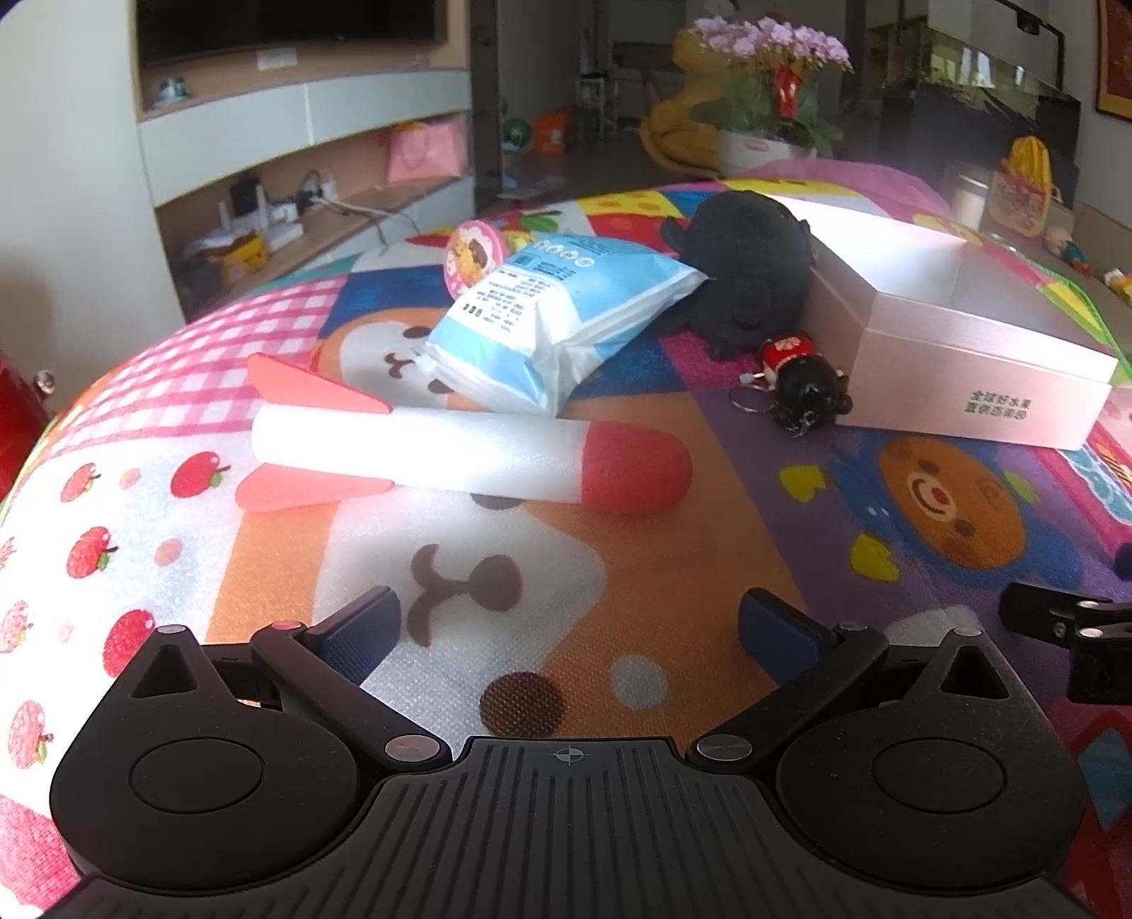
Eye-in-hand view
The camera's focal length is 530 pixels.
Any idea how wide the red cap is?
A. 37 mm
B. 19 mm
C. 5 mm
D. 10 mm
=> A.
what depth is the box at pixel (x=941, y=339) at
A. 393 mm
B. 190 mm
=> B.
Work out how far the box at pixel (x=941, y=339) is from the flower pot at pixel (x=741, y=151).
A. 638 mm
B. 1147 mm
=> B.
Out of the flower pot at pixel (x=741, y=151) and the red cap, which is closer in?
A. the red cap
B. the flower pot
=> A.
